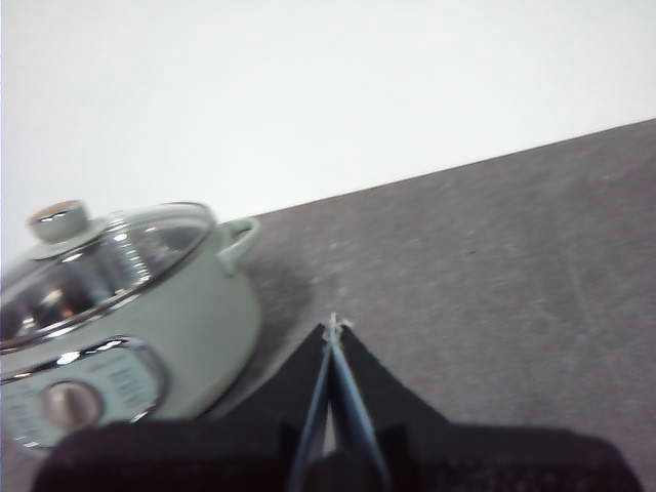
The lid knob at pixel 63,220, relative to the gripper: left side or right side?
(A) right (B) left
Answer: B
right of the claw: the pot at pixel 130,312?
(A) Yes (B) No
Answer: B
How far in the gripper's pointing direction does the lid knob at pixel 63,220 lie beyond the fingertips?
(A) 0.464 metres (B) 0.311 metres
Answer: B
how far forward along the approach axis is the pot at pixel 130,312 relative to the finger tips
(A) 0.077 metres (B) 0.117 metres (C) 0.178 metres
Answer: C
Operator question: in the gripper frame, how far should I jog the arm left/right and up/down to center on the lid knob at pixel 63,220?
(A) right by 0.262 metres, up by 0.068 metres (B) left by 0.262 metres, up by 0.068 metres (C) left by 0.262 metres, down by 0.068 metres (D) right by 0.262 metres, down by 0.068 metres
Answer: C
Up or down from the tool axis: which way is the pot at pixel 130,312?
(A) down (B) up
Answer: A
